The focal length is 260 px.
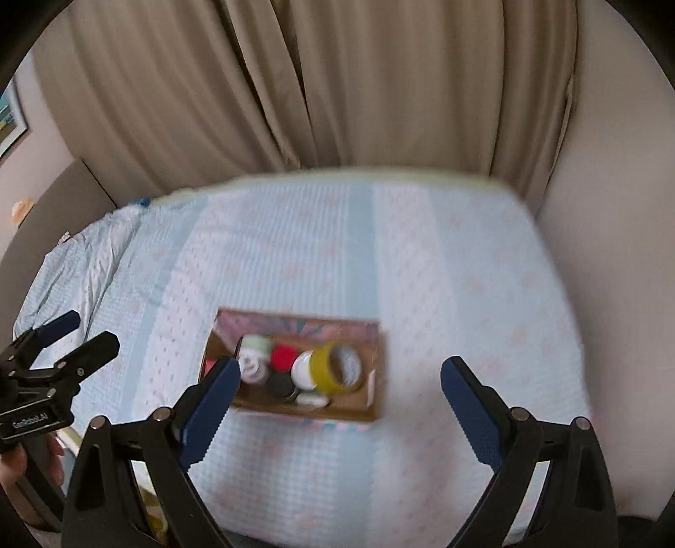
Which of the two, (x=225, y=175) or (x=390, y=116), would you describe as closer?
(x=390, y=116)

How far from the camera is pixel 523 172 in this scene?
72.6 cm

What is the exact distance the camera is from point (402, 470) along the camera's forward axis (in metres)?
0.347

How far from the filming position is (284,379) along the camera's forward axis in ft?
1.384

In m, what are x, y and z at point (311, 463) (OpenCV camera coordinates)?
(-0.045, 0.310, 0.372)

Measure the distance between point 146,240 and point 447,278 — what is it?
0.981m

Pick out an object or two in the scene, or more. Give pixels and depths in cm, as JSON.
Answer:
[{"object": "yellow tape roll", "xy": [336, 368], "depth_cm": 40.6}]

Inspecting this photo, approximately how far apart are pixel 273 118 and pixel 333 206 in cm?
37.9

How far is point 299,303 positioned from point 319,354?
6.83 inches

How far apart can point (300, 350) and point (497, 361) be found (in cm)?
39.0

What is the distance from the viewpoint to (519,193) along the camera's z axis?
77.9cm

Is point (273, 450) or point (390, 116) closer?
point (273, 450)

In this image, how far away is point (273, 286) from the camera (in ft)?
1.916

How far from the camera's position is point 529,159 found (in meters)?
0.670

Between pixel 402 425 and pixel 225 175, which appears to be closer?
pixel 402 425

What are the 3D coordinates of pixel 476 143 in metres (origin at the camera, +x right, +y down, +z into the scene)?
(0.475, -0.480, 0.696)

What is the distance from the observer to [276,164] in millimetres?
863

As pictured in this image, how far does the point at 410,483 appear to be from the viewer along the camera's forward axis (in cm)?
33.0
